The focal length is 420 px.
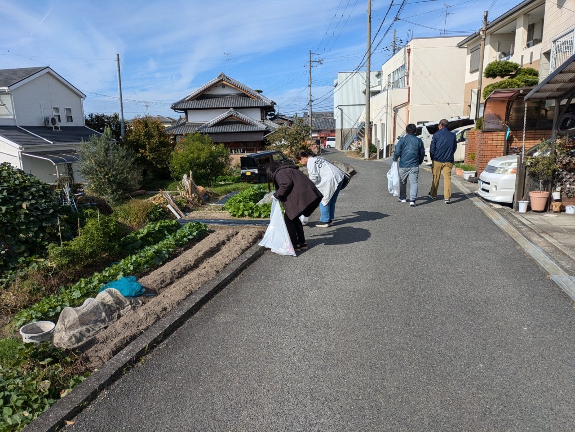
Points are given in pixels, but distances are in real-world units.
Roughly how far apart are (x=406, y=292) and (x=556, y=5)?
1613 centimetres

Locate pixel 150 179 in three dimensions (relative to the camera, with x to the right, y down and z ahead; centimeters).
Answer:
(-792, -213, 2420)

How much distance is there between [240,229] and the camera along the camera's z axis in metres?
8.61

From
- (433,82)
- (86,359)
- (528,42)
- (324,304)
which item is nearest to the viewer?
(86,359)

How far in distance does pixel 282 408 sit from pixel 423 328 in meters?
1.80

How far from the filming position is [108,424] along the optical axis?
9.69 ft

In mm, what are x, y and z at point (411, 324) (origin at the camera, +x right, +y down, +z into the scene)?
(1259, 1101, 4250)

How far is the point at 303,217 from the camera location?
337 inches

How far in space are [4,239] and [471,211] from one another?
9151mm

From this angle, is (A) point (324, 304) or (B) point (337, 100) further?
(B) point (337, 100)

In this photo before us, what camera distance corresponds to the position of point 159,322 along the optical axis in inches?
171

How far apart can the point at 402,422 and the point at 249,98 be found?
3764cm

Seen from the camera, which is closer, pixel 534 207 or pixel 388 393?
pixel 388 393

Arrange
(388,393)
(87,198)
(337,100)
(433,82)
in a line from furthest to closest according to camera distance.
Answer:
1. (337,100)
2. (433,82)
3. (87,198)
4. (388,393)

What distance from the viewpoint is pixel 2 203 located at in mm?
6715

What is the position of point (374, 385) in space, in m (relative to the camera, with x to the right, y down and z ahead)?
(0.68, 1.32, 3.26)

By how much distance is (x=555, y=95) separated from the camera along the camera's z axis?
9.59 metres

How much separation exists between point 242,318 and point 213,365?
976 millimetres

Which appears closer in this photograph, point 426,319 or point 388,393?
point 388,393

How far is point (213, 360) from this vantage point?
372 cm

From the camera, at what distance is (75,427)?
2.93m

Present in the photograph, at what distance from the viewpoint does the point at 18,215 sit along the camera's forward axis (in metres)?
6.87

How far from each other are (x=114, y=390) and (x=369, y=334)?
7.61ft
